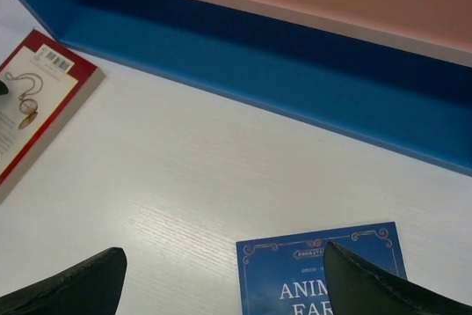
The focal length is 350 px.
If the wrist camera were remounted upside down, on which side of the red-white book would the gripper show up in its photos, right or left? Left
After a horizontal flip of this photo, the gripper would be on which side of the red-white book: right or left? Left
